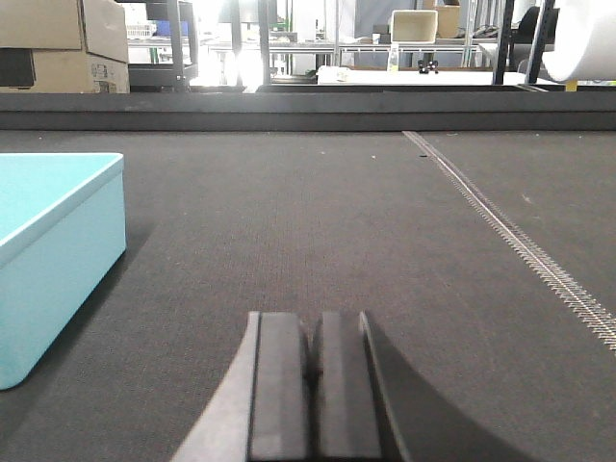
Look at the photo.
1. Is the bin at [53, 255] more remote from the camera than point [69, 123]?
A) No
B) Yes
A
